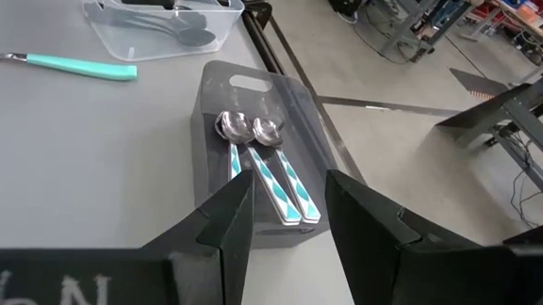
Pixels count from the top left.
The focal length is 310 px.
- What is the depth gap between the gripper fingertips and the thin silver spoon at (x=237, y=127), along the approach direction only? Use mm. Digits only.
= 257
- What is the up/down distance the TCP must travel in the tool frame to align with the teal-and-white handle at (x=289, y=215)? Use mm.
= down by 94
- how much distance between gripper fingers and the teal-green handle at (x=105, y=71)
Use mm. Digits only.
= 330
- Robot self-check: advance 270mm in gripper direction; still short of the teal-and-white handle at (x=289, y=215)? (yes/no)
= no
